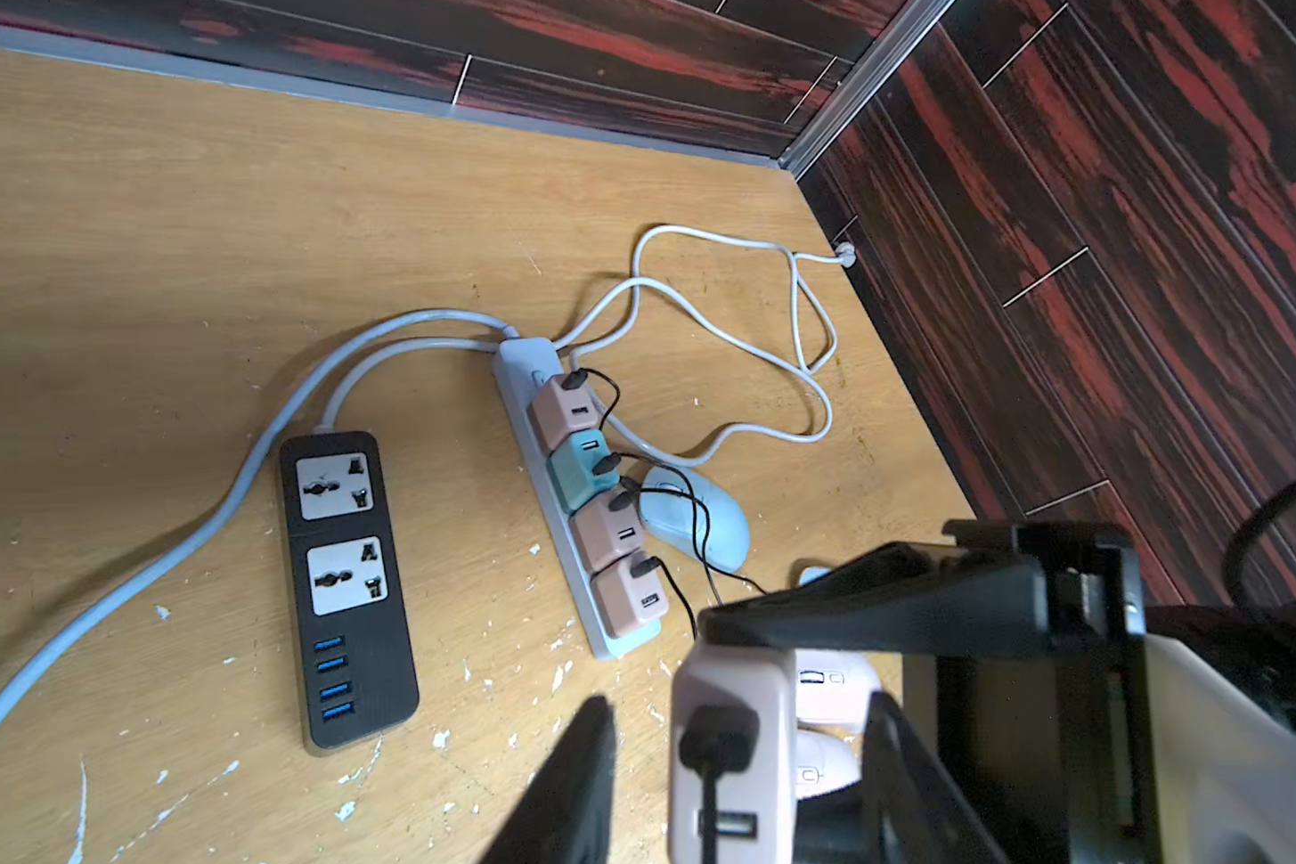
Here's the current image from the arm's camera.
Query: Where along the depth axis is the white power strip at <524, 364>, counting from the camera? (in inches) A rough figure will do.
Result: 18 in.
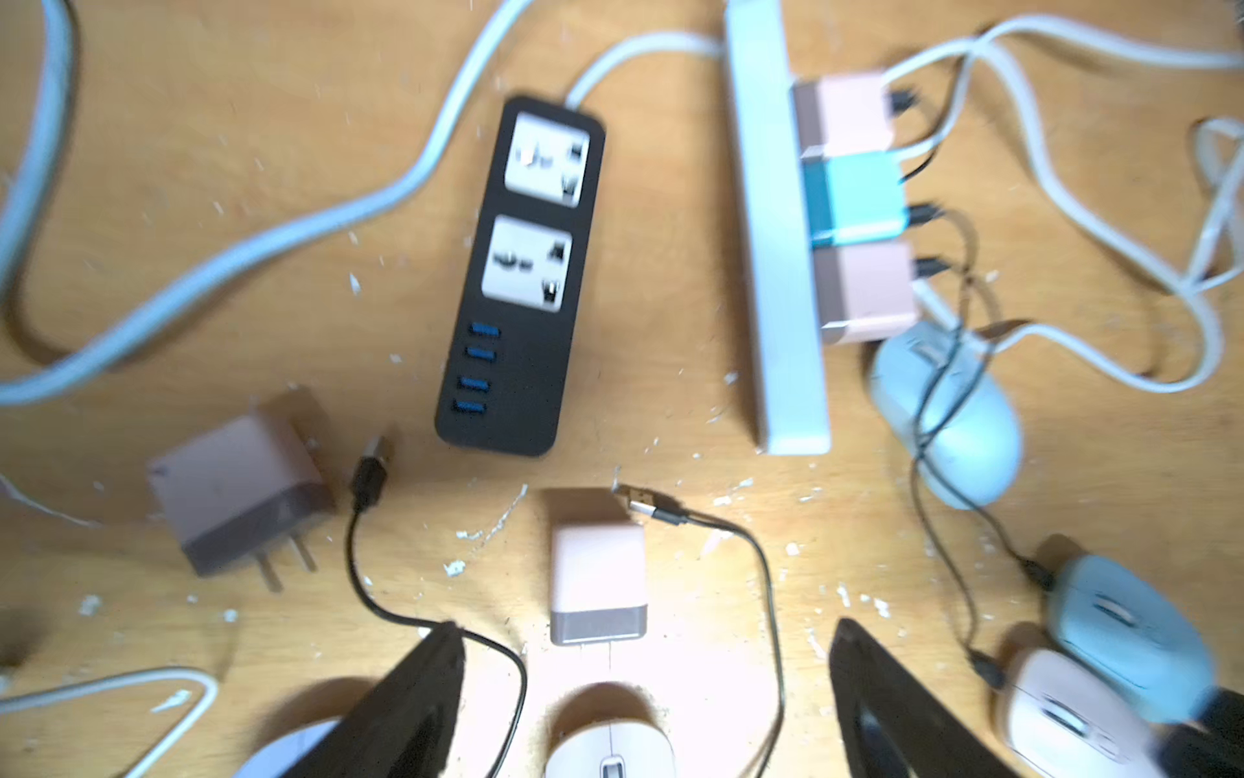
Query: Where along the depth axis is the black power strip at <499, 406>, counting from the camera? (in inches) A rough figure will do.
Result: 7 in.
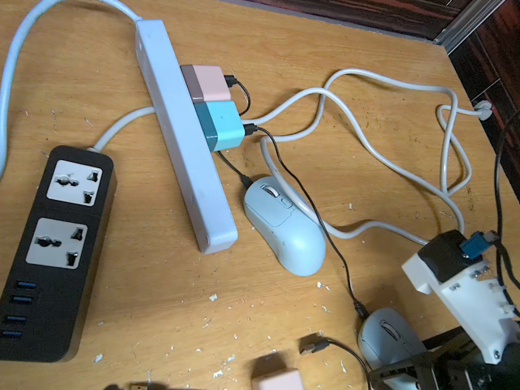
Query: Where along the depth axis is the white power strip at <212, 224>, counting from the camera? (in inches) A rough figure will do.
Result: 9 in.
